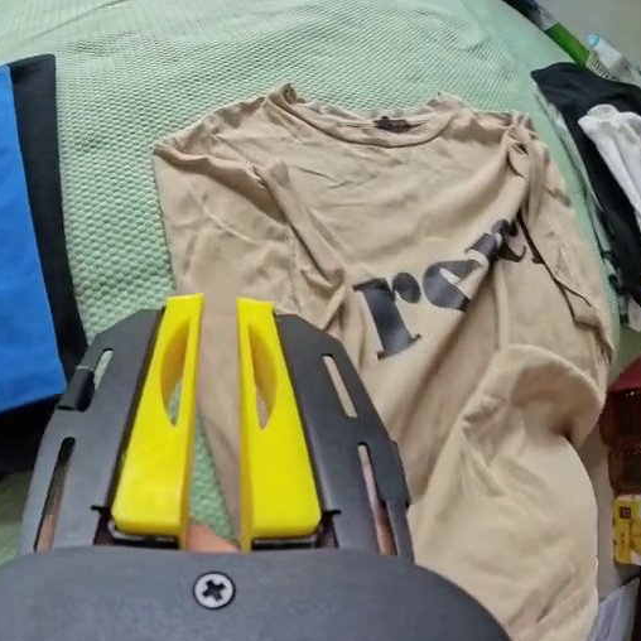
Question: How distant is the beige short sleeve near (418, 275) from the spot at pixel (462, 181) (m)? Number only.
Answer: 0.138

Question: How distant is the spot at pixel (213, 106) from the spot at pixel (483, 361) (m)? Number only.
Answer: 0.339

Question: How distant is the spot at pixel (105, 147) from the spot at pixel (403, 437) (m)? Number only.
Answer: 0.345

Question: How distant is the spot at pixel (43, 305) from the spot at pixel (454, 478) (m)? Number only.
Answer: 0.323

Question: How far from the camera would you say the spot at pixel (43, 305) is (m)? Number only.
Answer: 0.168

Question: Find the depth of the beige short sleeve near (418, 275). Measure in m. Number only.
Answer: 0.305

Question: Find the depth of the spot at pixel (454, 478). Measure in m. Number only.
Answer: 0.266

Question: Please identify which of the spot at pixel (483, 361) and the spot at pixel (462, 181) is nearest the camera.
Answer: spot at pixel (483, 361)

